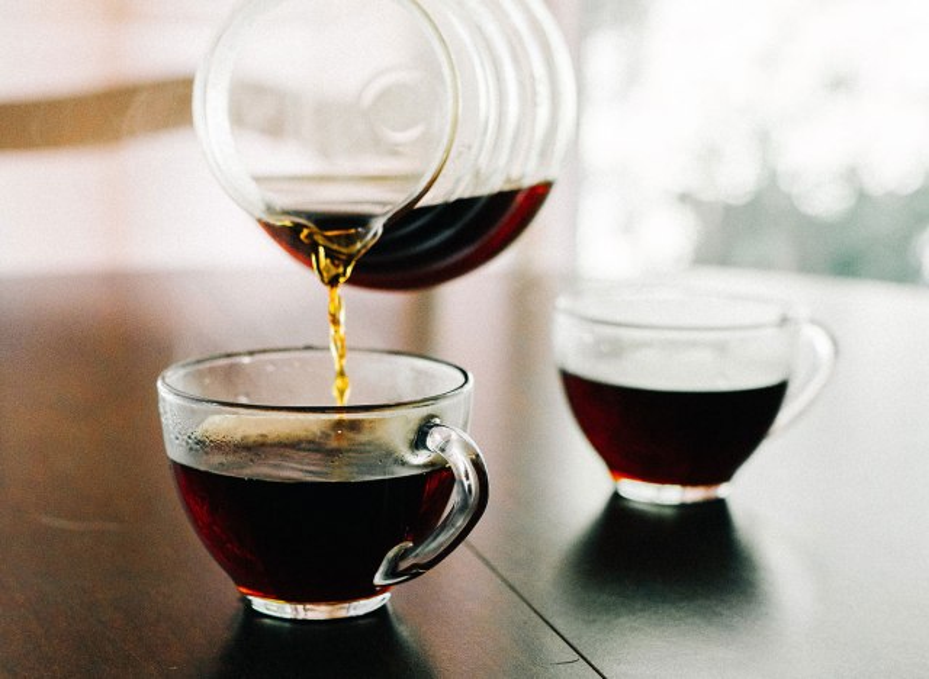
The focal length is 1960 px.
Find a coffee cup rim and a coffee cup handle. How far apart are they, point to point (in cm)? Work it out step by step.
Coffee cup rim: at (308, 408), depth ≈ 56.7 cm
Coffee cup handle: at (455, 515), depth ≈ 57.8 cm
Difference in the image plane ≈ 5.3 cm
Depth difference = 57.8 − 56.7 = 1.1 cm
Total distance = √(difference in the image plane² + depth difference²) = √(5.3² + 1.1²) = 5.4 cm
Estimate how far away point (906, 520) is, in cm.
69.6
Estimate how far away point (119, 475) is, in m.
0.727
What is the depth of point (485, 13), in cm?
71.7
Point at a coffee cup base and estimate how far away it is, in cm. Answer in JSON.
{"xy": [318, 608], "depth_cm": 58.8}
